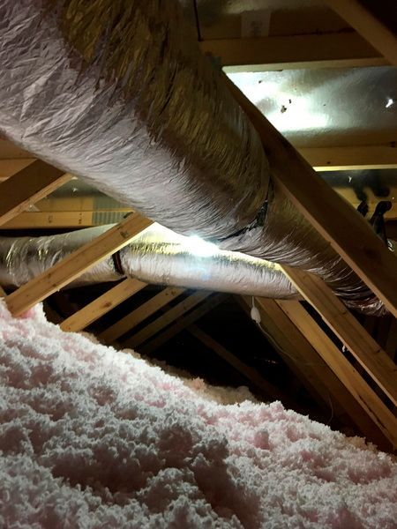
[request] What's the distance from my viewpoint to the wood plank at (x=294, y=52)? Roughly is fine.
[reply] about 10 ft
